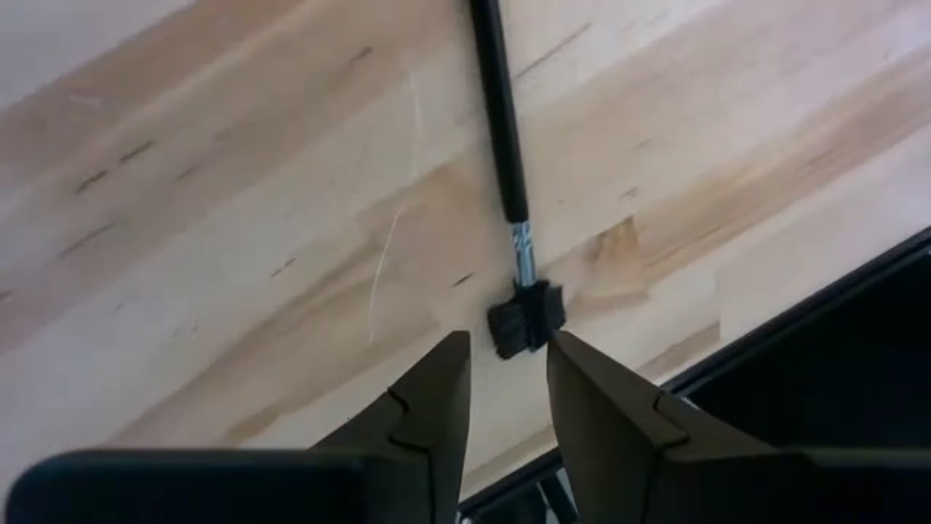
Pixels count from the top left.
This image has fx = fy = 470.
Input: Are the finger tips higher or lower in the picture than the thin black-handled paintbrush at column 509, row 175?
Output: Lower.
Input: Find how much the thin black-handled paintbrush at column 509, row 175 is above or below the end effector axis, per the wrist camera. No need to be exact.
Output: Up by 38 mm.
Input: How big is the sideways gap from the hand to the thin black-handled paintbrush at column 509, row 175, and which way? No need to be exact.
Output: Left by 1 mm.
